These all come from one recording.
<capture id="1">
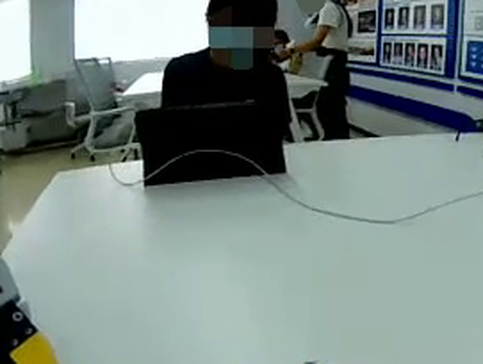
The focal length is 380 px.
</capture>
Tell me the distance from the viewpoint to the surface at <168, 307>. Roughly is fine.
12 inches
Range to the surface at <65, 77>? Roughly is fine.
164 inches
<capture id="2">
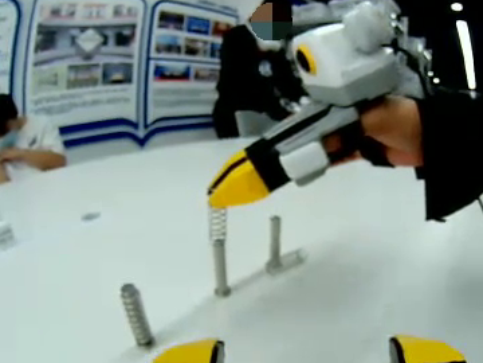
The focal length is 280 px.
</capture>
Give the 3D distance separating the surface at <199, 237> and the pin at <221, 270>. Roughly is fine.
5 inches
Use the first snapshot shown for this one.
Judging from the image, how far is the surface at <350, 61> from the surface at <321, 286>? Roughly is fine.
163 inches
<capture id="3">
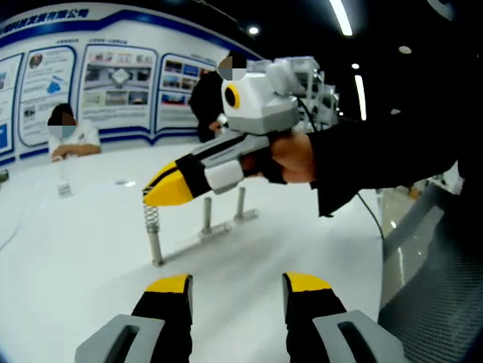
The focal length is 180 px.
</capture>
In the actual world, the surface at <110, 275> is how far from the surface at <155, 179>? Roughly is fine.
5 inches
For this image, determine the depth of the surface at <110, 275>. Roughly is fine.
6 inches
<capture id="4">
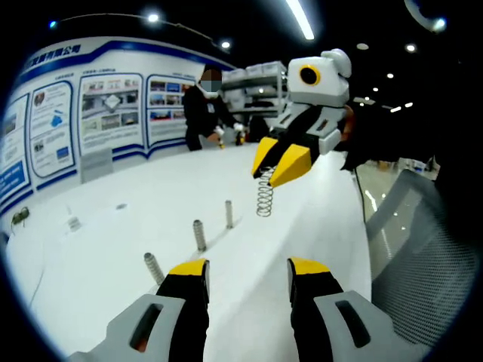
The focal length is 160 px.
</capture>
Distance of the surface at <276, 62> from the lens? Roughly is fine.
74 inches
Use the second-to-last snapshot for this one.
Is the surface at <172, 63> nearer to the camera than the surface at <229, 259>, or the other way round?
the surface at <229, 259>
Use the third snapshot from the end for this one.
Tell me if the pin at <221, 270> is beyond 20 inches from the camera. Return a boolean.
false
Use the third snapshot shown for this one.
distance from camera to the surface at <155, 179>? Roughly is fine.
7 inches
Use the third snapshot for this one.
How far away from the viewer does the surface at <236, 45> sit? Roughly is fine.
104 inches
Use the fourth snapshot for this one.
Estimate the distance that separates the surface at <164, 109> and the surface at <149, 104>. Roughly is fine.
11 inches
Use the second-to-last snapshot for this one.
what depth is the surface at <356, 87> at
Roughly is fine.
155 inches
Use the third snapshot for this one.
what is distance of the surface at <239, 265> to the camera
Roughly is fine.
9 inches
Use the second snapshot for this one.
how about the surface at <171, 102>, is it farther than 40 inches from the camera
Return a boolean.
true
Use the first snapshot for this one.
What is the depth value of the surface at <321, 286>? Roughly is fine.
12 inches
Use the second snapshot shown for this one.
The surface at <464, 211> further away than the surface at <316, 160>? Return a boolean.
true
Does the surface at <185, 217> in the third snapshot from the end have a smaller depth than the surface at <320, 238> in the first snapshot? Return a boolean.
false
